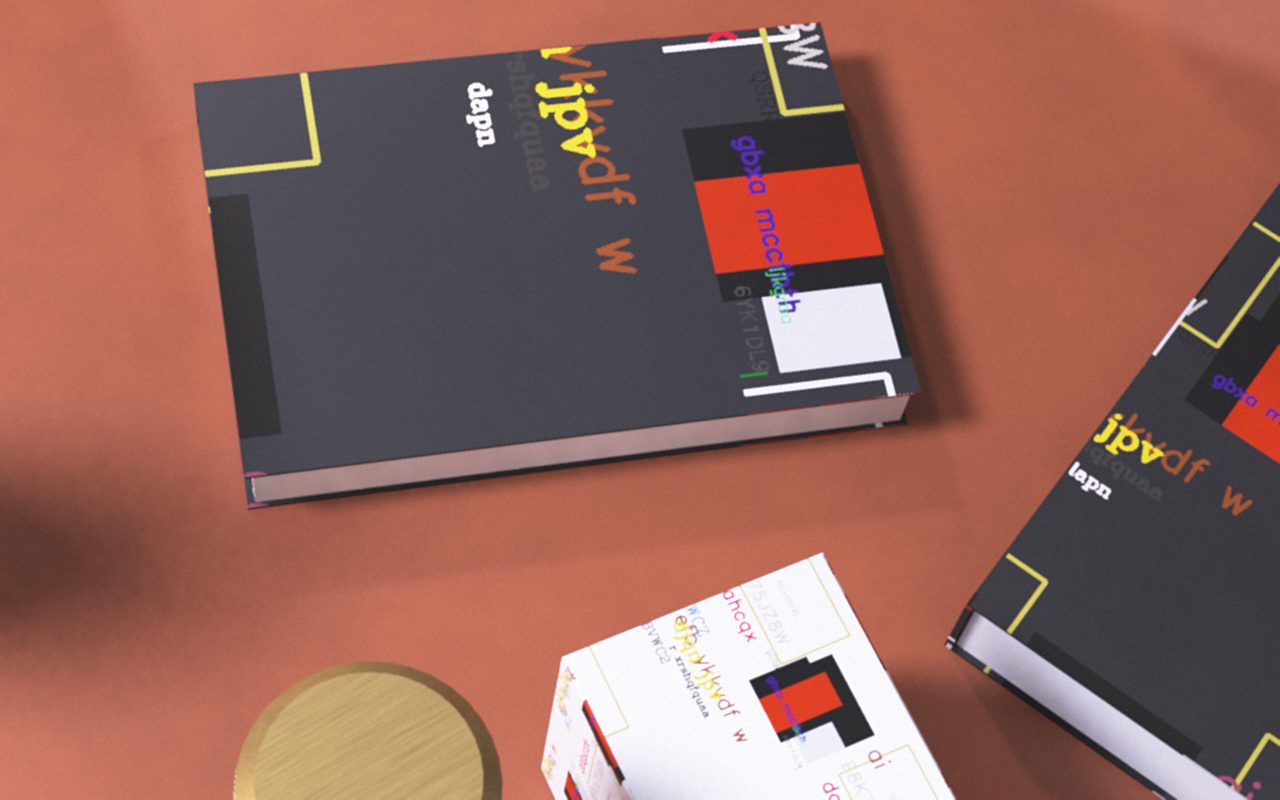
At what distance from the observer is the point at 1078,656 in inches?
24.97

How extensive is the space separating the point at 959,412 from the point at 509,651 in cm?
14.6

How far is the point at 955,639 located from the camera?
657 millimetres

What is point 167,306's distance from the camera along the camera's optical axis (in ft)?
2.257

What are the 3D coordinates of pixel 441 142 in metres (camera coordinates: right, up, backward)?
(-0.056, 0.072, -0.699)

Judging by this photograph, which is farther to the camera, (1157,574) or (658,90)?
(658,90)

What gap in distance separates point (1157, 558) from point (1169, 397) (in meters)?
0.049

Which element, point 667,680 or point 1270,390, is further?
point 1270,390

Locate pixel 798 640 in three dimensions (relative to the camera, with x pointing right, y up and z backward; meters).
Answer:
(0.037, -0.056, -0.576)

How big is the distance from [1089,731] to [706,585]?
107mm

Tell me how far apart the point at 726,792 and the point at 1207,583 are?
6.38 inches

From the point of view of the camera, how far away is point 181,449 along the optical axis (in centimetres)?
66.8

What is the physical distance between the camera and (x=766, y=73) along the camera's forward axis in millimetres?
721

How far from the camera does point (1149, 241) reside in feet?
2.396

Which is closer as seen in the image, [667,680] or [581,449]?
[667,680]

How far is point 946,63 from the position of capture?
0.753m

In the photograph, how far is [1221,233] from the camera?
73.4cm
